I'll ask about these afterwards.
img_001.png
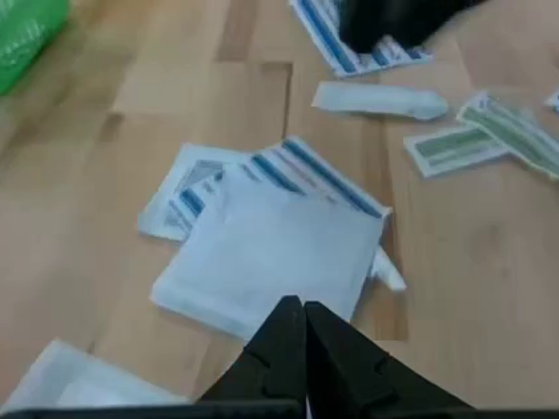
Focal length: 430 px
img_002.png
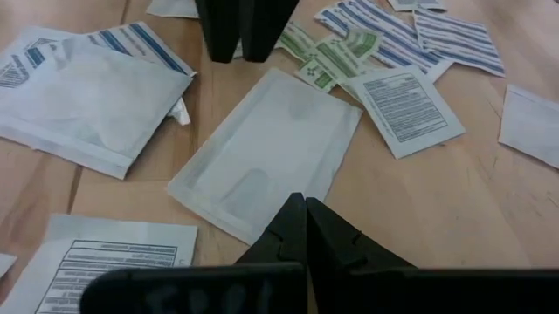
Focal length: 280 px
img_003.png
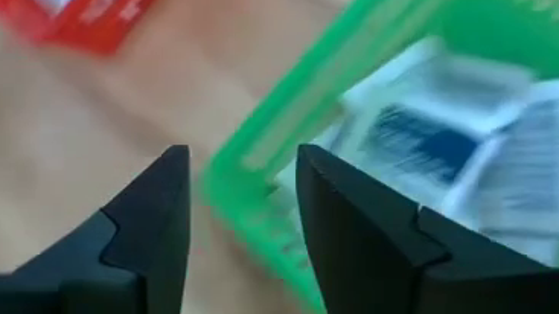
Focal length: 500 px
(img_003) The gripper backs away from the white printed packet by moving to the left.
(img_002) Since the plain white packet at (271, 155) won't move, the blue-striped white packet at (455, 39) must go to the left in the image to meet it.
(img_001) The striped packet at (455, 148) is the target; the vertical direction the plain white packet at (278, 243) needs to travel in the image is up.
